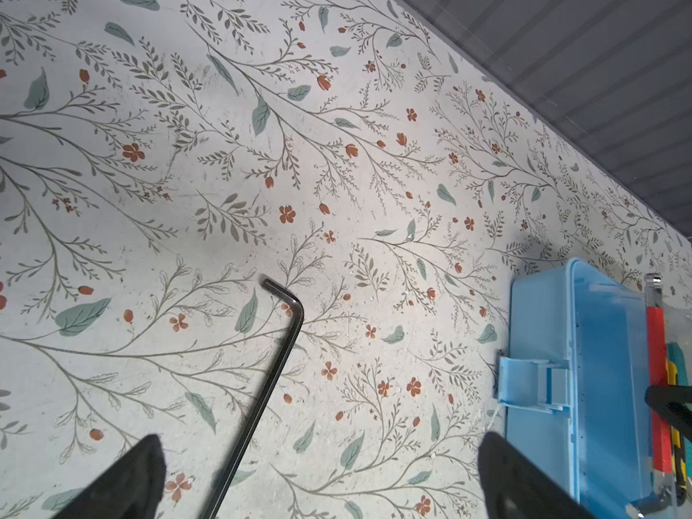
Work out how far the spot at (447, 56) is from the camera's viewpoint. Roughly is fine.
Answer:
46 centimetres
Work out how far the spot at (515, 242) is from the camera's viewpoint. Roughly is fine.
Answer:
45 centimetres
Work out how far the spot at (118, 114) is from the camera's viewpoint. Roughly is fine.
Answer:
24 centimetres
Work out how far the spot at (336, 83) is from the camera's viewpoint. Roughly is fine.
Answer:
35 centimetres
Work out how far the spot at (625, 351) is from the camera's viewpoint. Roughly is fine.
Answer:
40 centimetres
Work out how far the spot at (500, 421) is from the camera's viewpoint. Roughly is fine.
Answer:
36 centimetres
